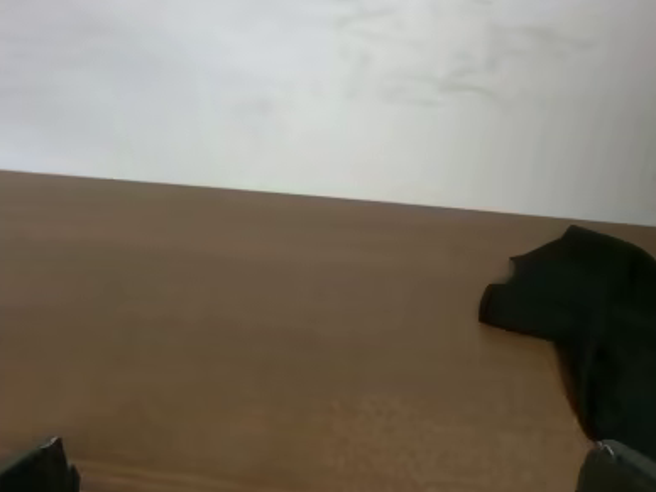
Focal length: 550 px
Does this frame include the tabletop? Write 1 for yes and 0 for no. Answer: 1
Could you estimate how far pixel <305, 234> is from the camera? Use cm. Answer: About 53.6 cm.
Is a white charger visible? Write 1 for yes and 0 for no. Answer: 0
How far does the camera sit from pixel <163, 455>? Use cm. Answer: It's 29.3 cm away.
